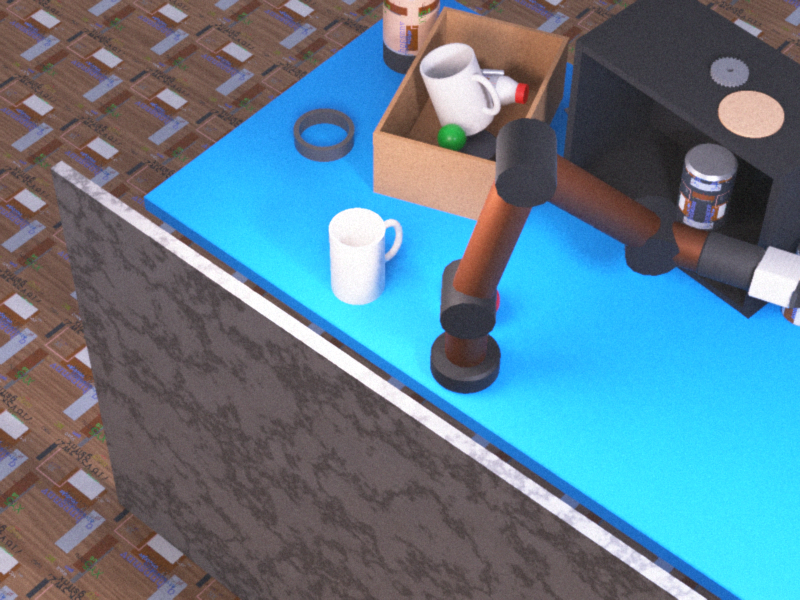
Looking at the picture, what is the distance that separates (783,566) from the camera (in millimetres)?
2145

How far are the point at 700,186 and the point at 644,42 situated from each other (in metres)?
0.221

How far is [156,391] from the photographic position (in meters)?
2.579

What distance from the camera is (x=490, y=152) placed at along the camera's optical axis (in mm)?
2566

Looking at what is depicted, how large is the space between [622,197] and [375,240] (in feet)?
1.291

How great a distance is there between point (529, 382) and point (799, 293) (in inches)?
14.93

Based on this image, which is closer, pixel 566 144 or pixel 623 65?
pixel 623 65

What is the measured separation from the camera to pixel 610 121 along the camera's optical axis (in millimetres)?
2549

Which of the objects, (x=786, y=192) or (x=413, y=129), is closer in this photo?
(x=786, y=192)

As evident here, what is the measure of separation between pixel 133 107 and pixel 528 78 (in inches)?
47.42

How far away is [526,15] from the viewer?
12.568 ft

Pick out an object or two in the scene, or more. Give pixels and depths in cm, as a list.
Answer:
- can (706, 186): 242.7 cm
- coaster (751, 114): 226.8 cm

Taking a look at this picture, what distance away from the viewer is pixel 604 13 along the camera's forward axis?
12.589 ft

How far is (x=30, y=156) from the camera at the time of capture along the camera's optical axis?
3.530 metres

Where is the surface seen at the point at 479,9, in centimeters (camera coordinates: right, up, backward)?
(17.6, 64.3, -384.3)

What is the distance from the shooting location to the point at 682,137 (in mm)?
2604

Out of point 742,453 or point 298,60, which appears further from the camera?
point 298,60

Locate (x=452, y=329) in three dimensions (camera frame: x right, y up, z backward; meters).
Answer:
(0.067, -0.038, -2.227)
